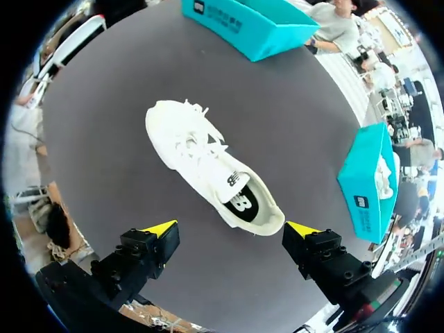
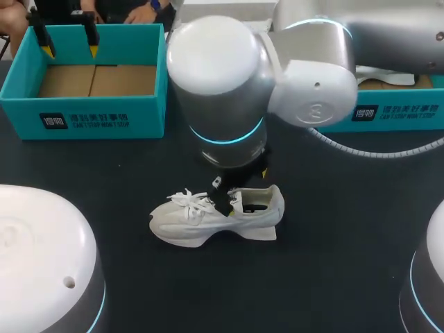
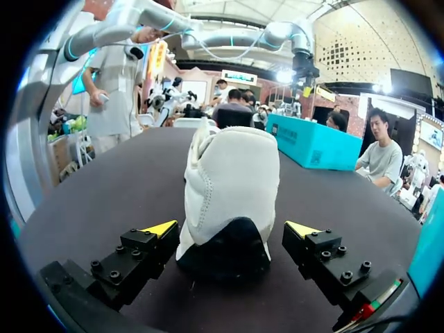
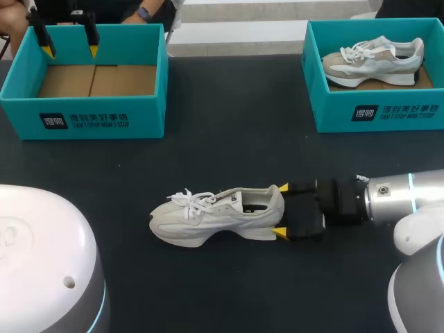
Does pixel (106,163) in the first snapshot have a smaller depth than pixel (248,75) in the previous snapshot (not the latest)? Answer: yes
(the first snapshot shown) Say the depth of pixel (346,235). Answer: approx. 39.3 centimeters
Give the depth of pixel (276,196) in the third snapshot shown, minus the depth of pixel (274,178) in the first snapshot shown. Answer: -6.3 centimeters
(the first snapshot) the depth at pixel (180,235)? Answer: approx. 26.4 centimeters
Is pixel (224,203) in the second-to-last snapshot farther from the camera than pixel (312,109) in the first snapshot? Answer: no
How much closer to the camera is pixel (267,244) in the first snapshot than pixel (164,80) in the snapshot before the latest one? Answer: 368.7 centimeters
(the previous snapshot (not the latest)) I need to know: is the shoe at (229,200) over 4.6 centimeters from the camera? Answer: yes
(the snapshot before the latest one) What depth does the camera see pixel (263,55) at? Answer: approx. 477.3 centimeters
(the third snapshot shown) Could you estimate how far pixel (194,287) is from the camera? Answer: approx. 9.3 centimeters
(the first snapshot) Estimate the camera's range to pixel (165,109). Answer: approx. 20.4 centimeters
